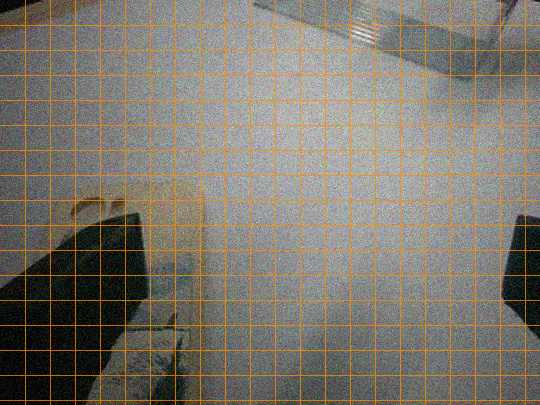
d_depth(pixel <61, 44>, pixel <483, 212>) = 0.111 metres
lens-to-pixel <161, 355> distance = 0.164 metres
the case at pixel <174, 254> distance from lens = 0.198 metres
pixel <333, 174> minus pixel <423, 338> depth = 0.071 metres
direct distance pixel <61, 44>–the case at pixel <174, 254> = 0.265 metres
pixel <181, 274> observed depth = 0.190 metres
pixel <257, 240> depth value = 0.214 metres
